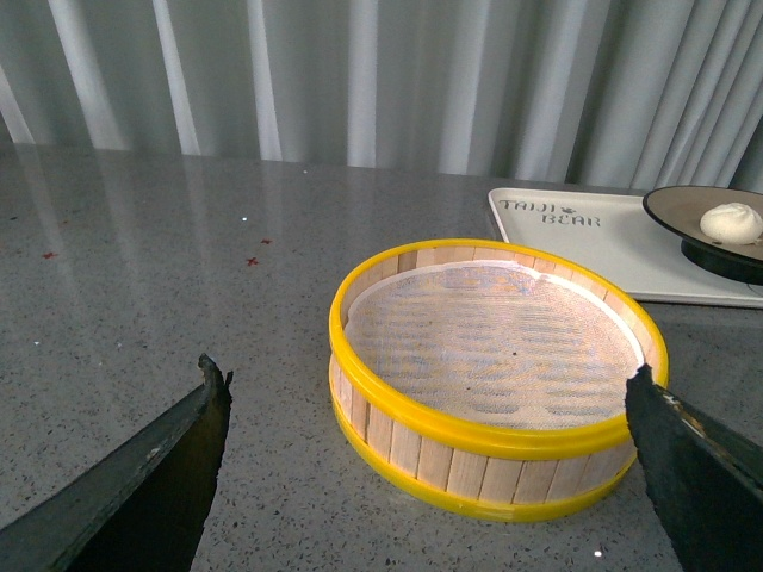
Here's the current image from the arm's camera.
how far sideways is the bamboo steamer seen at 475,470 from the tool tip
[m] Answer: 0.040 metres to the right.
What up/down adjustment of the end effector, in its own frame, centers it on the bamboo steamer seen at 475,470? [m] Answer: 0.134 metres down.
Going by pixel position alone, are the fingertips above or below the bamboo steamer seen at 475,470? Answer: Above.
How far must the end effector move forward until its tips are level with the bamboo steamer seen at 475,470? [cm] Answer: 9.0 centimetres.
